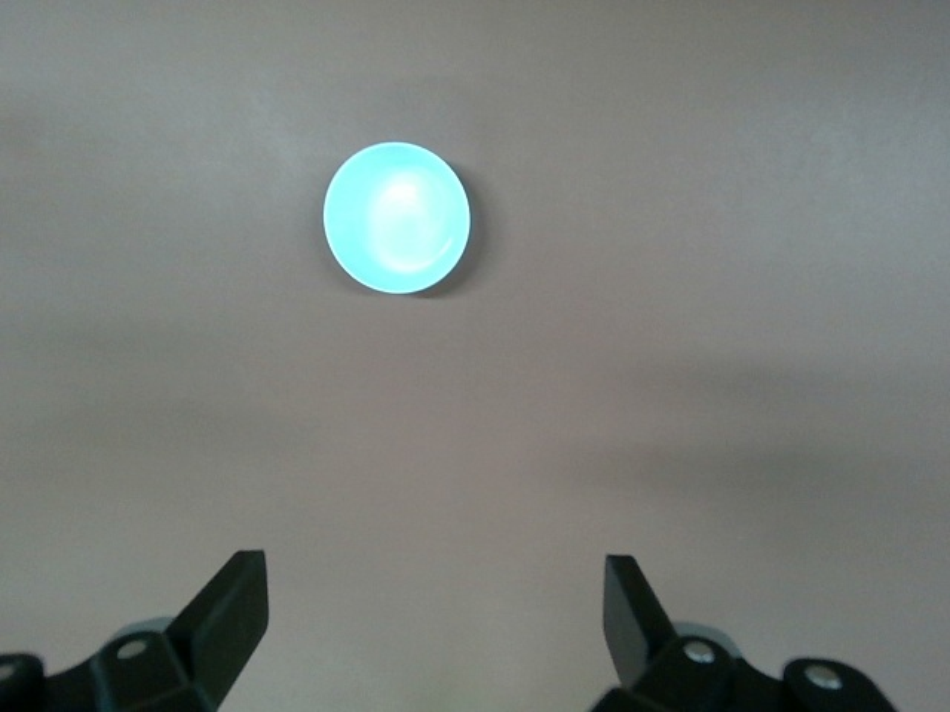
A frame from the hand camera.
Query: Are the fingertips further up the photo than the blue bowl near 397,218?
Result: no
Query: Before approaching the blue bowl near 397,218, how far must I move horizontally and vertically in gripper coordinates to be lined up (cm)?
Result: left 5.6, up 14.0
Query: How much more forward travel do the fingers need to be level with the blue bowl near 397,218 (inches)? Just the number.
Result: 13.6
